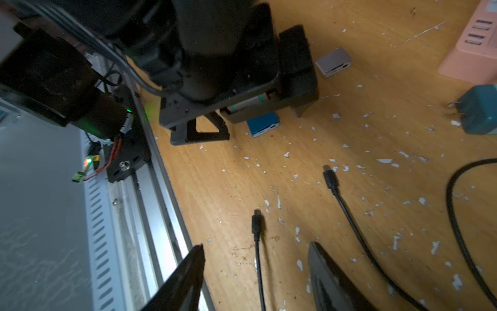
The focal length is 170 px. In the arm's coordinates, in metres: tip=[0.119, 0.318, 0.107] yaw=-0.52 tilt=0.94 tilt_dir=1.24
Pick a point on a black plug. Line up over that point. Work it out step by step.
Black plug: pixel (330, 176)
Where the gripper would land: (276, 249)
Offset right in the picture ≈ 0.064 m
Offset up in the picture ≈ 0.068 m
Picture right, in the arm's axes = (cos(yaw), sin(yaw)) = (cos(-0.52), sin(-0.52)) = (0.868, -0.497)
Picture up, in the arm's axes = (-sin(yaw), cos(yaw)) = (0.497, 0.868)
Move = offset right × picture right + offset up × picture up = 0.064 × (0.868, -0.497) + 0.068 × (0.497, 0.868) = (0.089, 0.027) m
Goal = tip + move = (0.119, 0.318) + (0.089, 0.027) = (0.208, 0.345) m
Length of the move = √(0.089² + 0.027²) = 0.093 m
Lined up before moving (within 0.02 m)? 0.093 ≥ 0.02, so no
